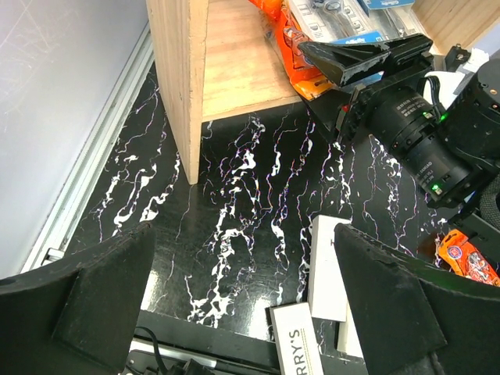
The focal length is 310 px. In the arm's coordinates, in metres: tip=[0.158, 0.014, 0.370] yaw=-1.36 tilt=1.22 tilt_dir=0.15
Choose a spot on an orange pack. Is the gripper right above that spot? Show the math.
Orange pack: pixel (308, 81)
Spot straight below the gripper: (209, 278)
Error right in the picture ≈ 0.089 m
Error up in the picture ≈ 0.206 m
Picture right, in the arm's axes = (cos(yaw), sin(yaw)) = (cos(-1.36), sin(-1.36)) = (0.209, -0.978)
Picture up, in the arm's axes = (-sin(yaw), cos(yaw)) = (0.978, 0.209)
Move = error right × picture right + error up × picture up = 0.089 × (0.209, -0.978) + 0.206 × (0.978, 0.209) = (0.220, -0.044) m
Target = tip + move = (0.158, 0.014) + (0.220, -0.044) = (0.378, -0.030) m
Distance to move = √(0.220² + (-0.044)²) = 0.224 m
Lined up (within 0.02 m)? 0.224 ≥ 0.02, so no
